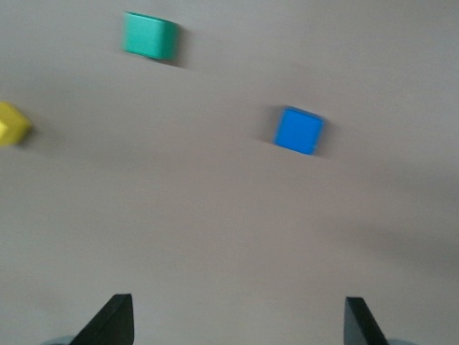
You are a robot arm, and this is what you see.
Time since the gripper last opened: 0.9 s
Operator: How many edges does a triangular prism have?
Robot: Nine edges
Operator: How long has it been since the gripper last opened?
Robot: It has been 0.9 s since the gripper last opened.
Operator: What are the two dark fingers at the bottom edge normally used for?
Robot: Gripping and holding objects
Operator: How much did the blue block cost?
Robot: I can't tell the price of the blue block from a photo.
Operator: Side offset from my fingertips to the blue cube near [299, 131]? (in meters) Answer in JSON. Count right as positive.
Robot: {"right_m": 0.056}
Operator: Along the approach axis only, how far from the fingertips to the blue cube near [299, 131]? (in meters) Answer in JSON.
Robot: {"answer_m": 0.314}
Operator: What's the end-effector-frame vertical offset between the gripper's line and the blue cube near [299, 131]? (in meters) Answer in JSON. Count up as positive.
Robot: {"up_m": 0.079}
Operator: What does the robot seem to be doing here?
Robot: It seems to be getting ready to pick up or move small coloured blocks on a flat surface.
